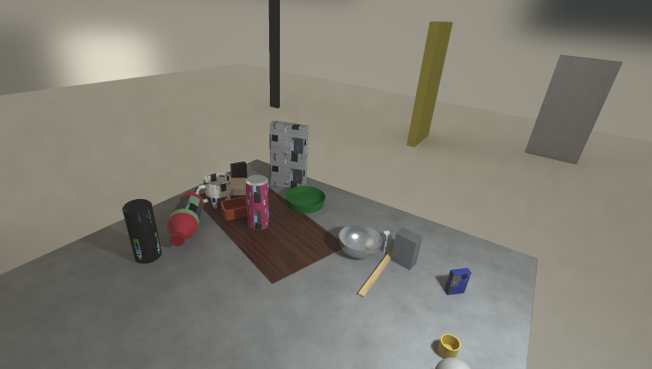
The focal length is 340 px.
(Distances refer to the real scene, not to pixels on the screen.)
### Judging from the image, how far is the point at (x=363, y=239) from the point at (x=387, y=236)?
Around 68 mm

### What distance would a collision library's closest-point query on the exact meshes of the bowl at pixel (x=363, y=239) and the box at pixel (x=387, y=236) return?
Around 8 mm

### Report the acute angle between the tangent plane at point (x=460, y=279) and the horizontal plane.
Around 90°

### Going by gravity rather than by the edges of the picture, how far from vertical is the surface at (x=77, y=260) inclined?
Around 90°

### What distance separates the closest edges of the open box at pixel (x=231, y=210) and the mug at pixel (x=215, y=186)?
Around 7 mm

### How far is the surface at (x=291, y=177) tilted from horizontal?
Around 90°

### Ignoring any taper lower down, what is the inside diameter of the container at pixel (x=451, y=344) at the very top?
Around 28 mm

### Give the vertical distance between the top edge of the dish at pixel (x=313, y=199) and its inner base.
Around 19 mm

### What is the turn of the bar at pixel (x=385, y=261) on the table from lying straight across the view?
Around 58°

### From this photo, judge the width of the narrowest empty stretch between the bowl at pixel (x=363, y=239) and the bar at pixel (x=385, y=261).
Around 22 mm

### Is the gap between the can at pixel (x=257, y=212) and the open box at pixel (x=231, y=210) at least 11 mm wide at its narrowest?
Yes

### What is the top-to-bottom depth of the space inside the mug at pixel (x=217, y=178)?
Around 73 mm

